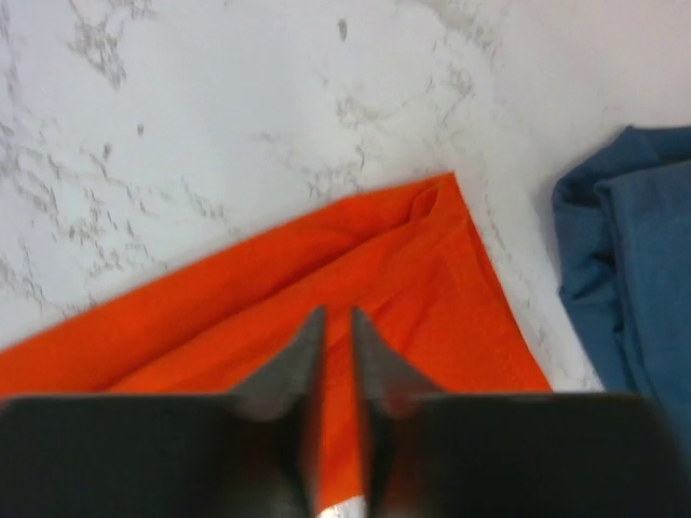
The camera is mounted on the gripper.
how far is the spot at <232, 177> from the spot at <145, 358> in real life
12.5 cm.
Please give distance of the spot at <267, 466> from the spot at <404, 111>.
23.4 cm.
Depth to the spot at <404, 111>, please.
25.2 cm.
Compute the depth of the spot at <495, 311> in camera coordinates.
23.8 cm.
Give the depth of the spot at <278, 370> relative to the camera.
9.1 cm.
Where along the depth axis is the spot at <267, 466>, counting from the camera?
5.3 cm.
